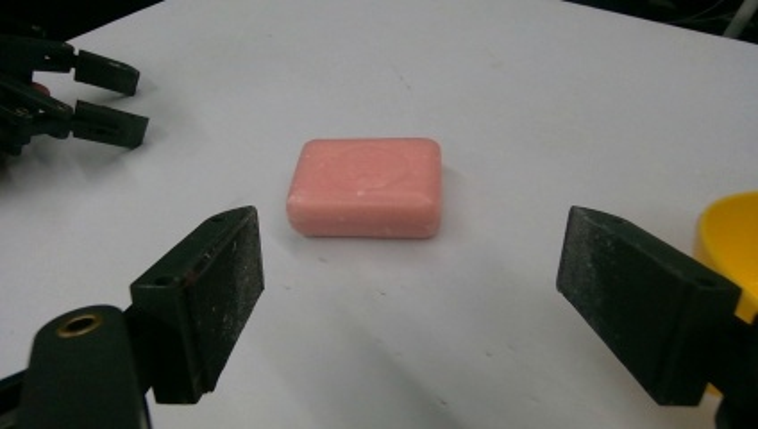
Find the true width of the pink soap bar located at (367, 181). Measure in cm. No need to be exact. Spell it out.
Answer:
Five centimetres.
What is the longest dimension of the pink soap bar located at (367, 181), in cm? No need to be exact. Spell it out.
Answer:
Seven centimetres.
From the camera, how far is the pink soap bar located at (367, 181), in cm? No need to be exact. Spell it out.
Answer:
Nineteen centimetres.
